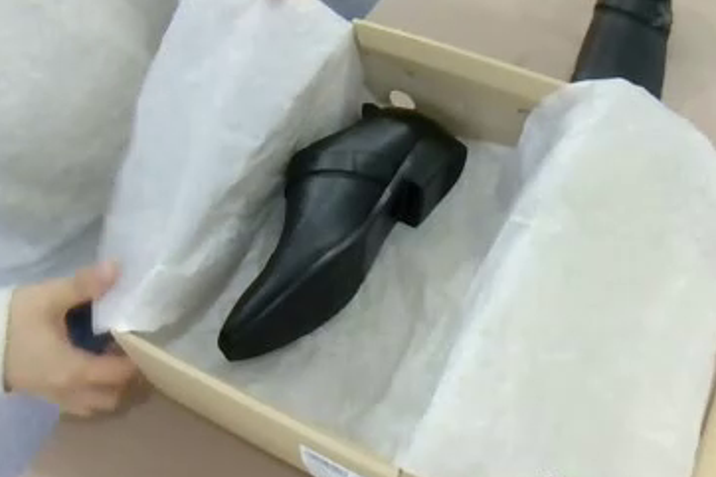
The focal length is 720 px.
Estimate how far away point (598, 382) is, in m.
0.449
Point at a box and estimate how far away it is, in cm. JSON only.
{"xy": [479, 97], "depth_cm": 58.3}
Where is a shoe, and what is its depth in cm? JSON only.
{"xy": [378, 173], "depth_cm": 53.0}
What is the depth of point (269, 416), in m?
0.414
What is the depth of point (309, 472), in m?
0.499
